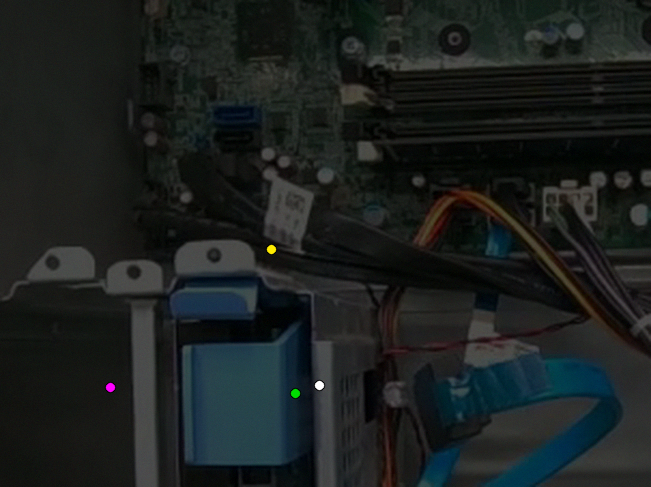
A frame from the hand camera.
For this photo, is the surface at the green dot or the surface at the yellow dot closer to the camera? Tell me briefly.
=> The surface at the green dot.
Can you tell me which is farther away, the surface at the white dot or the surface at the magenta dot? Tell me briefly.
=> the surface at the magenta dot
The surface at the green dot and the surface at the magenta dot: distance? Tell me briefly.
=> They're about 14.2 cm apart.
